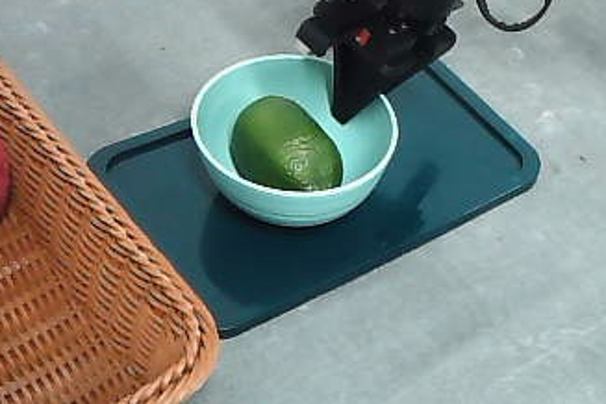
Operator: Please work out how wide the pale teal bowl is. In m, please. A rough figure will do.
Robot: The width across the pale teal bowl works out to 0.12 metres.
Operator: The avocado width in m? A rough figure will do.
Robot: To grasp the avocado, the gripper must open about 0.06 metres.
Operator: Which is more close to camera, the pale teal bowl or the deep teal tray?
Robot: Comparing the pale teal bowl with the deep teal tray, the nearer to the camera is the pale teal bowl.
Operator: Camera distance of the avocado in m? A rough figure will do.
Robot: Relative to the camera, the avocado sits at a depth of 0.50 metres.
